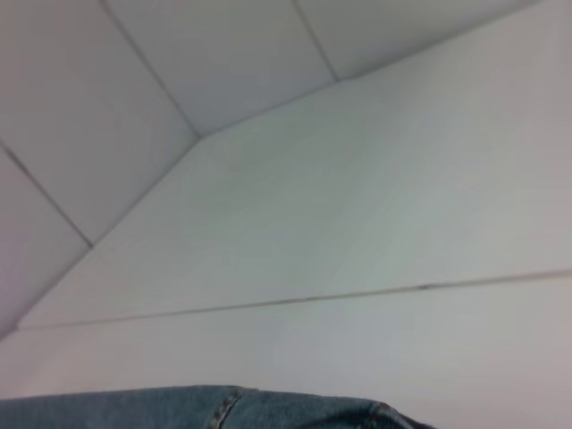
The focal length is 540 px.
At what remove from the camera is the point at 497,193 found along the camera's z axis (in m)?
0.47

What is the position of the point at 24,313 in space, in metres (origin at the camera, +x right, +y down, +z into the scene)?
(-0.429, 0.156, 0.878)

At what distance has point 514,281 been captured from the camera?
375 millimetres

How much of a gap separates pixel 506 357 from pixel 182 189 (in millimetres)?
753

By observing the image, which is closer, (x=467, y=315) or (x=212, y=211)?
(x=467, y=315)

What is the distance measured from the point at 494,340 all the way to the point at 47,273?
78.3 cm

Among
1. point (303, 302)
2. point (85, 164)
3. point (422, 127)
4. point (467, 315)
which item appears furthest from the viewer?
point (85, 164)

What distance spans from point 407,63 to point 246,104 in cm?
32.3

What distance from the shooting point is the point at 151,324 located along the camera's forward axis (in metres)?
0.61

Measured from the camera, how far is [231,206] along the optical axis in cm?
78.4

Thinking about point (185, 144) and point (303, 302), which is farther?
point (185, 144)

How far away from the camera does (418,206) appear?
51.5cm

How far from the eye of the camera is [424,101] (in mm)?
723

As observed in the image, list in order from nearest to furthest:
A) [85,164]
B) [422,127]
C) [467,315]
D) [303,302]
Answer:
[467,315] → [303,302] → [422,127] → [85,164]

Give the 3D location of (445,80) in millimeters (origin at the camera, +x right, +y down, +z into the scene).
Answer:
(210, -185, 744)

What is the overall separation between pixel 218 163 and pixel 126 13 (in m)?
0.32

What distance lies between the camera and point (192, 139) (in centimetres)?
118.6

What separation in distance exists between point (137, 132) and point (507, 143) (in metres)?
0.76

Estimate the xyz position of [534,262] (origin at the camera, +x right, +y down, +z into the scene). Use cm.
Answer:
(16.8, 3.2, 37.9)

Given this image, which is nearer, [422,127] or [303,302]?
[303,302]

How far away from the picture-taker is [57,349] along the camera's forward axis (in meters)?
0.70

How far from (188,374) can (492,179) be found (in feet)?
1.06

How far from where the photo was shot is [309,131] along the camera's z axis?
0.88 metres
